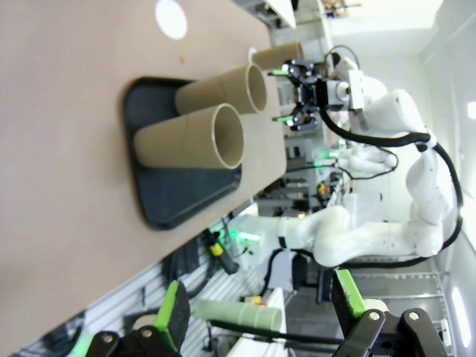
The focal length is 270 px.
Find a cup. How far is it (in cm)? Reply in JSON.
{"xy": [205, 137], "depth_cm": 32.0}
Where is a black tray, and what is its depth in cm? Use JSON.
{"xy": [172, 193], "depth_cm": 48.4}
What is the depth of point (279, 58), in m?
0.752
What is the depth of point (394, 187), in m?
4.386
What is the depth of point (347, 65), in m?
0.507
